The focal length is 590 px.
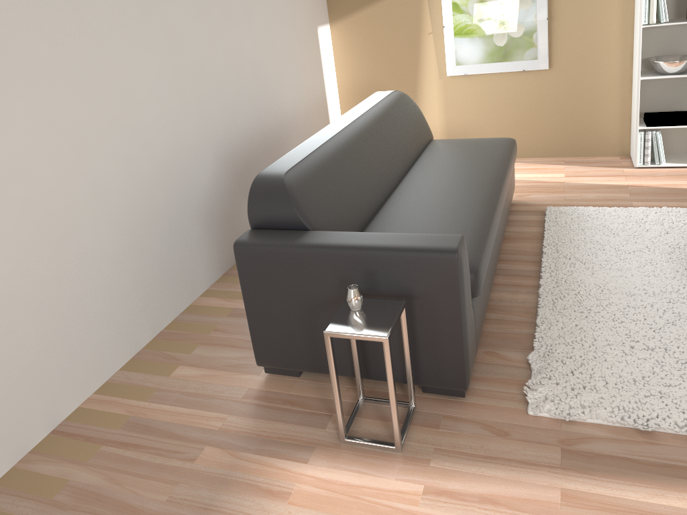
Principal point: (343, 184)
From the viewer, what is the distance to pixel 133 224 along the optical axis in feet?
9.40

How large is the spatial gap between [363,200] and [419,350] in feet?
2.78

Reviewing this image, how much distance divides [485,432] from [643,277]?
134 centimetres

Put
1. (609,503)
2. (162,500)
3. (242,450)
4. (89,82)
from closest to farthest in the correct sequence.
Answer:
1. (609,503)
2. (162,500)
3. (242,450)
4. (89,82)

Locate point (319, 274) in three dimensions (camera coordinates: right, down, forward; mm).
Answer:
(-91, 345, 2263)

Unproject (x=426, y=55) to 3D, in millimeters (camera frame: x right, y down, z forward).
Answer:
(706, -1096, 5033)

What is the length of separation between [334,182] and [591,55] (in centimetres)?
291

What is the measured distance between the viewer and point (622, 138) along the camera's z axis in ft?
15.5

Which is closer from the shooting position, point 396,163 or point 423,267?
point 423,267

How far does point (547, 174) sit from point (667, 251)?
1548mm

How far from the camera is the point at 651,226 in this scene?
3.42m

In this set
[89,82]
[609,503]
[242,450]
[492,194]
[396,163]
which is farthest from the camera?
[396,163]

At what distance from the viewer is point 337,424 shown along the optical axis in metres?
2.23

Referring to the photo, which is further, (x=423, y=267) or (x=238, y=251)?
(x=238, y=251)

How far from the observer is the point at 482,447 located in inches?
80.3

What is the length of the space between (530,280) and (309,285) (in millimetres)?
1358

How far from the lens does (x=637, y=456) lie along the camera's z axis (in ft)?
6.30

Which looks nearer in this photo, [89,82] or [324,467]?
[324,467]

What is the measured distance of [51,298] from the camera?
7.90ft

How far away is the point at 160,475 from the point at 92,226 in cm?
110

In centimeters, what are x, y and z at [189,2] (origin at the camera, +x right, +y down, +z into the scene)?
(-86, -102, 329)

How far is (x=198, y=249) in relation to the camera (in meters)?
3.37

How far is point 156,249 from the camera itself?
3.02 m
